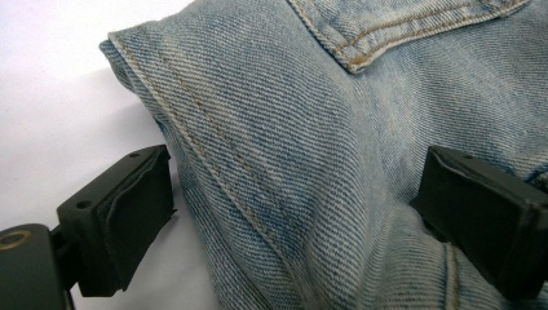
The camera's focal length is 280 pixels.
[request] How far away does the point at (47, 154) sit from the point where this was shot in m? Just the number.
[reply] 0.096
[request] How far away does the point at (332, 30) sit from the point where this was shot in m? Just the number.
[reply] 0.086
[request] How far away does the point at (80, 180) sit from the point where this was shot in m? Just the number.
[reply] 0.095
[request] How far away does the point at (272, 94) sit from the point where this was shot in m? Just the number.
[reply] 0.072
[request] How far away does the point at (203, 32) sit from the point where this was shot in m? Just the number.
[reply] 0.075
[request] How far away does the point at (83, 160) sit from the point where this was shot in m? Just the number.
[reply] 0.097
